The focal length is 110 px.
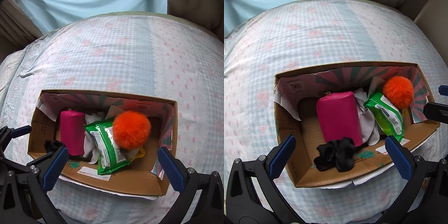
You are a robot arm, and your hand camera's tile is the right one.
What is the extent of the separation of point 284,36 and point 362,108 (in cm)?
35.6

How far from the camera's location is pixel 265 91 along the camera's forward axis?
236mm

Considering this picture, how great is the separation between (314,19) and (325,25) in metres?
0.073

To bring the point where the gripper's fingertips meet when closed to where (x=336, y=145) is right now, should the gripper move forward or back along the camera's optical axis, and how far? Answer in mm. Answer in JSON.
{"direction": "forward", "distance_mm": 21}

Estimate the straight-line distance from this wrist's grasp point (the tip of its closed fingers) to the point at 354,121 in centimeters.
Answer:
5.4

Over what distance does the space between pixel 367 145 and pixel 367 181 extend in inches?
4.00

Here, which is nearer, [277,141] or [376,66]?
[376,66]

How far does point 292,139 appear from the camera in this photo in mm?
105

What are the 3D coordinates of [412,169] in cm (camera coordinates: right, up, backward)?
(5.6, -4.5, -5.5)

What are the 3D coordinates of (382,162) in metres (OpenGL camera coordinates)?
(0.068, -0.076, -0.136)

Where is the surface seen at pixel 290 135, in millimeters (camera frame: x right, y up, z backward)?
(-49, -26, -106)

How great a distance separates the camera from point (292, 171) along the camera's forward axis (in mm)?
123

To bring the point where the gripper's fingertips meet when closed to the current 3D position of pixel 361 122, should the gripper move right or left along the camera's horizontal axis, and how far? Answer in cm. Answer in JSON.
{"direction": "right", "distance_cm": 4.3}

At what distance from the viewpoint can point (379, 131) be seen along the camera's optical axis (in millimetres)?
208

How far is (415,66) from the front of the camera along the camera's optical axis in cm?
19.2

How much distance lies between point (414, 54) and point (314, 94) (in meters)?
0.447

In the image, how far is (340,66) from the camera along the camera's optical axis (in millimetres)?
164

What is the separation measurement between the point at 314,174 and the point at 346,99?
0.134m

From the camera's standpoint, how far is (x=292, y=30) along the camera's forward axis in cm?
28.0

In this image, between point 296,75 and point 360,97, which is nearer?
point 296,75

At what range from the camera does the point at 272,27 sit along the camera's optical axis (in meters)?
0.278

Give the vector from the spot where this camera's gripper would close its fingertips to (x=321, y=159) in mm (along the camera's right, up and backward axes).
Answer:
(-29, -48, -21)

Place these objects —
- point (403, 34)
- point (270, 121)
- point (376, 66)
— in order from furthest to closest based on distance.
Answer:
point (403, 34), point (270, 121), point (376, 66)

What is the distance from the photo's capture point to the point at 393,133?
183 millimetres

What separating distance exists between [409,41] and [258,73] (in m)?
0.630

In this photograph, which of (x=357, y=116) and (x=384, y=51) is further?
(x=384, y=51)

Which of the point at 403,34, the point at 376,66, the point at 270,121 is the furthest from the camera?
the point at 403,34
